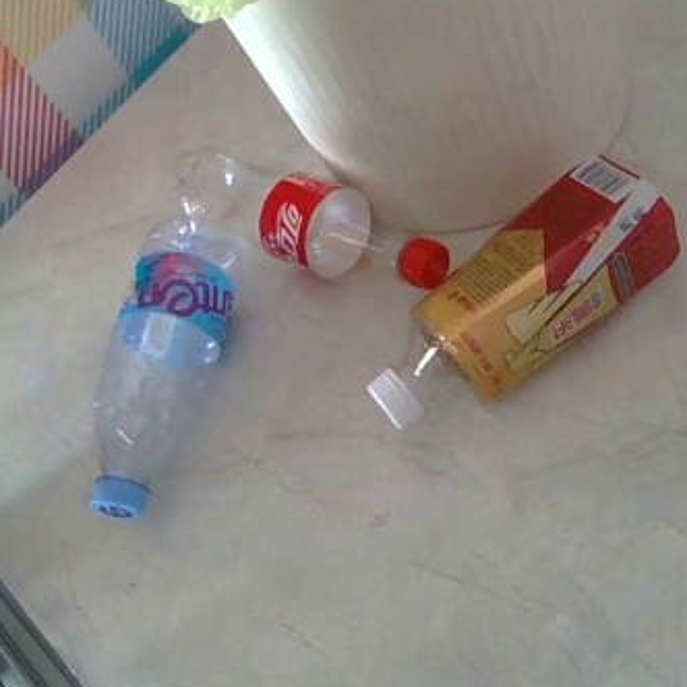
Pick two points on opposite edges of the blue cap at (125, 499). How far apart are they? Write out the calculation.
Real span ≈ 3.0 cm
Opposite edges: (95, 492), (145, 504)
Span in the image = sqrt((145 - 95)^2 + (504 - 492)^2) = 51 px
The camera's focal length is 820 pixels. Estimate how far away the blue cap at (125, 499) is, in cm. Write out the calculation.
Depth = focal length * real span / span in the image = 820 * 3.0 / 51 = 48.2 cm
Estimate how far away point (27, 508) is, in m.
0.54
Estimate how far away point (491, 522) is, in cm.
40.4
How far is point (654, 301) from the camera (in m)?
0.45
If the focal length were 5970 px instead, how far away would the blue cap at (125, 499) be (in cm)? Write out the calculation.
Depth = focal length * real span / span in the image = 5970 * 3.0 / 51 = 351.2 cm
